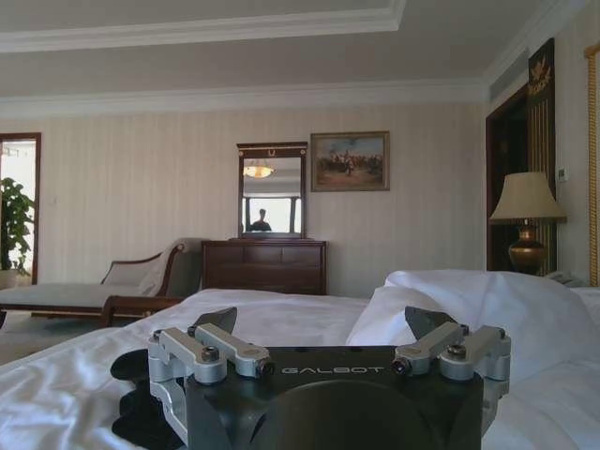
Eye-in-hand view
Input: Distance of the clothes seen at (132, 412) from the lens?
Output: ~53 centimeters
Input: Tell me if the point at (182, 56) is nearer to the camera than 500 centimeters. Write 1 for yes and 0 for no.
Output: 1
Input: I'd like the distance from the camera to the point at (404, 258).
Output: ~368 centimeters
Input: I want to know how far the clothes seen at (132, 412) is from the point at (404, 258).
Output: ~340 centimeters
